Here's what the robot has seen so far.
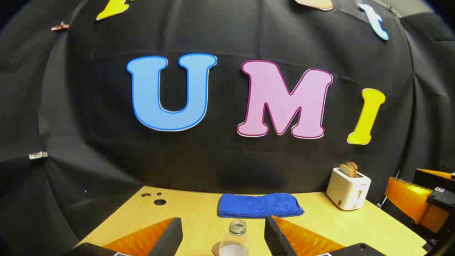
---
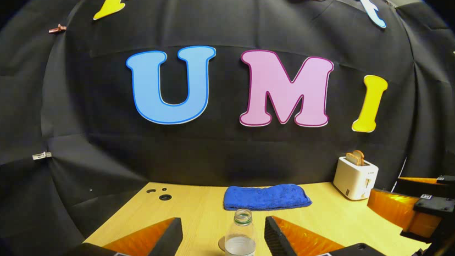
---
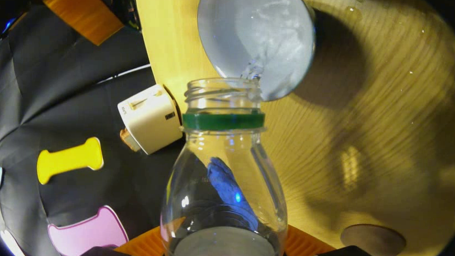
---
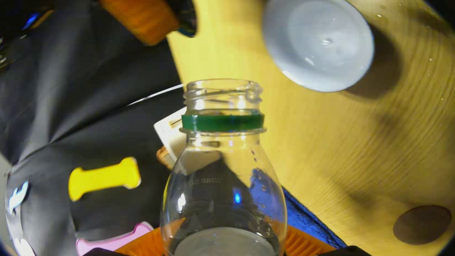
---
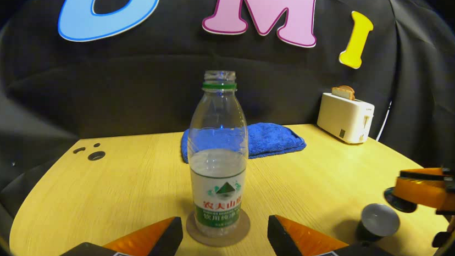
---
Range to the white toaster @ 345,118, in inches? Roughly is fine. about 19 inches
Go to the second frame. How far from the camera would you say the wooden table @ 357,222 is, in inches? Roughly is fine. about 16 inches
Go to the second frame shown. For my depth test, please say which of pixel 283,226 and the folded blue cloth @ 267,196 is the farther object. the folded blue cloth @ 267,196
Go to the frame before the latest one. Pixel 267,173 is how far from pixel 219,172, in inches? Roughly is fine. about 1 inch
